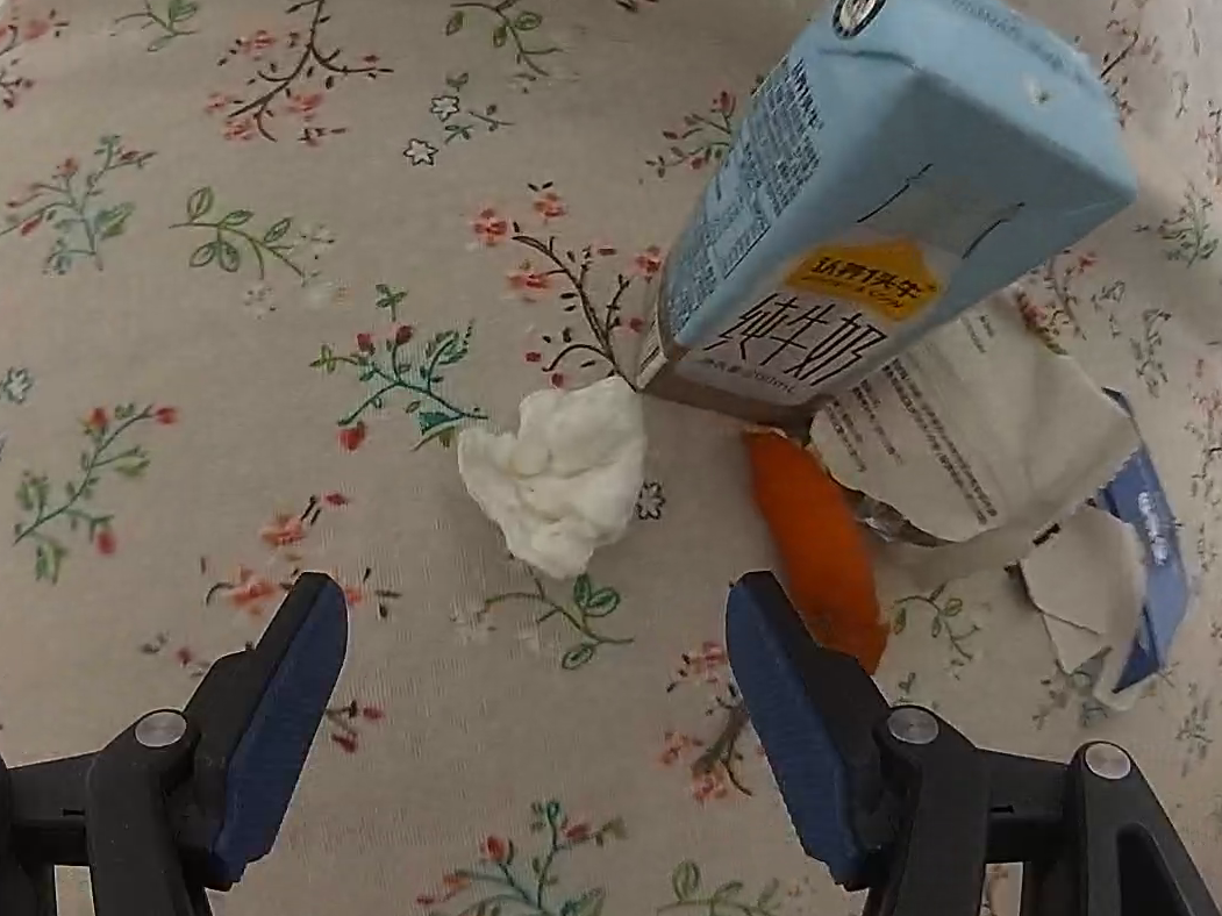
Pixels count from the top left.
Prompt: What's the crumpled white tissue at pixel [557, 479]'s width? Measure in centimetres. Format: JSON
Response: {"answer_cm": 4.0}

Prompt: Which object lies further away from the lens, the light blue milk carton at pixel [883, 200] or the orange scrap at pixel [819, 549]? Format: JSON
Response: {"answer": "orange scrap"}

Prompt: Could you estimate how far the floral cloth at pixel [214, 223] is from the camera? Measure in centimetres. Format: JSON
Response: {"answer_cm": 17.5}

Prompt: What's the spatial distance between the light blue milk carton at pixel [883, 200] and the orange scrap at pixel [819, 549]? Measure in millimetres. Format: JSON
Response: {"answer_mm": 95}

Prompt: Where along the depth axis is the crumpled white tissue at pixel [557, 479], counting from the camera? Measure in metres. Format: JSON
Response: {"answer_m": 0.160}

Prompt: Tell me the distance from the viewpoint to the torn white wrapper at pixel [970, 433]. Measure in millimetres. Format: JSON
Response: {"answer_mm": 156}

